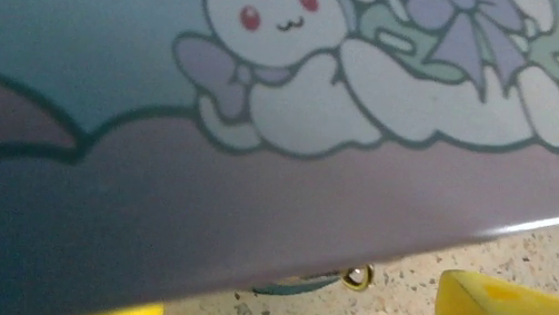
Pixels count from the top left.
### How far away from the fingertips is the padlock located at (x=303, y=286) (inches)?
0.8

